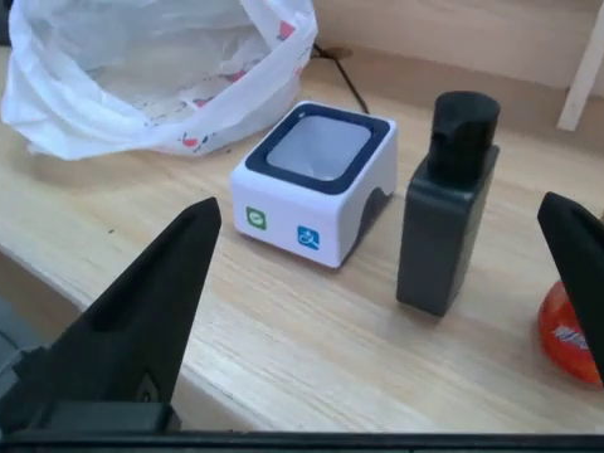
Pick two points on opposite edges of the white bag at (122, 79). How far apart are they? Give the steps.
Actual size ≈ 29.7 cm
Edge pixels: (6, 79), (297, 79)
Apparent size = 297 − 6 = 291 px
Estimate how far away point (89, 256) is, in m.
0.343
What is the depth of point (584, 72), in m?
0.411
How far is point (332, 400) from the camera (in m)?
0.253
